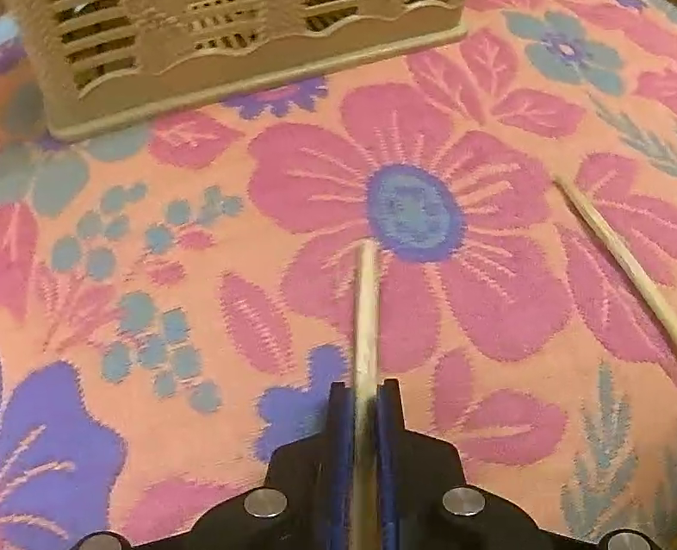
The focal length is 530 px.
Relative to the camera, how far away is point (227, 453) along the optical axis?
125 mm

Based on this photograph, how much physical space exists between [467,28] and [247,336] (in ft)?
0.568

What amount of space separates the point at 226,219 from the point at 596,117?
0.155 metres

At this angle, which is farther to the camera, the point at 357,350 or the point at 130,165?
the point at 130,165

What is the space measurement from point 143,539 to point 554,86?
223 mm

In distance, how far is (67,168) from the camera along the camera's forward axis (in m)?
0.170

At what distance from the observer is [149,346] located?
138 mm

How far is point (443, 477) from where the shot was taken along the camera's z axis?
0.285ft

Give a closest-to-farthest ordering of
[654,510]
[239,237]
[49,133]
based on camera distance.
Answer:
1. [654,510]
2. [239,237]
3. [49,133]

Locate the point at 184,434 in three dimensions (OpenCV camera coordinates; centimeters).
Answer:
(-3.9, 4.0, 12.7)

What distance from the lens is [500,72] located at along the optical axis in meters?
0.207

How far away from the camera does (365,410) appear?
0.419 ft

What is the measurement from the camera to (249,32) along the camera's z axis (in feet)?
0.569

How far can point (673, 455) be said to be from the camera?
4.92 inches

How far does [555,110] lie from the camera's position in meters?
0.196

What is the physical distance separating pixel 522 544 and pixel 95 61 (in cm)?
18.3

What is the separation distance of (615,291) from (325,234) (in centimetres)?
9.4

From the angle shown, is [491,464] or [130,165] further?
[130,165]

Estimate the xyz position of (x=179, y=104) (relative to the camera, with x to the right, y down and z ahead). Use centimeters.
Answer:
(-6.0, -6.3, 18.4)

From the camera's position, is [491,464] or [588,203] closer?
[491,464]

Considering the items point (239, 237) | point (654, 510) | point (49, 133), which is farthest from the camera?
point (49, 133)

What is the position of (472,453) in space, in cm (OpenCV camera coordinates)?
(3.4, 4.6, 12.7)

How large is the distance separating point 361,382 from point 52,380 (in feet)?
0.283
